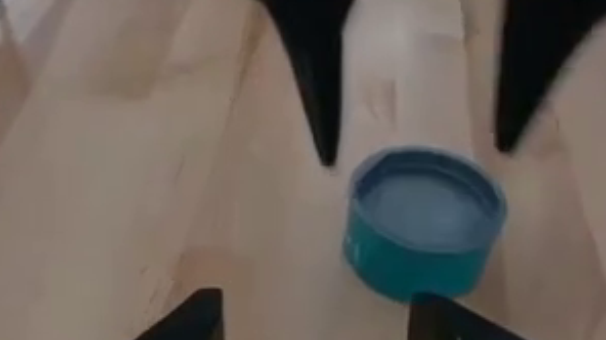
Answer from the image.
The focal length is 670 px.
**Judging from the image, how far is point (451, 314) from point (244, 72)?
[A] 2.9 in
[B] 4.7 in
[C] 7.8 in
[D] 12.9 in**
D

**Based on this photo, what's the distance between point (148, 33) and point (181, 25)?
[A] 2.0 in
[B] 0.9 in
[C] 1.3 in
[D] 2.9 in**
B

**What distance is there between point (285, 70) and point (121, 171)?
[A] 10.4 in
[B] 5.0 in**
B

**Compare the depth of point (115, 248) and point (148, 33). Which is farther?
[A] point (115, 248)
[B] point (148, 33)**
B

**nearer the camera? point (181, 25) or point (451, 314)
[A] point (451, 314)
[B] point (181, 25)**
A

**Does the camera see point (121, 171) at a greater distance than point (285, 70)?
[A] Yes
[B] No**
B

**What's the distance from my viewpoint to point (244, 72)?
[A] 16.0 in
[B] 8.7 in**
A

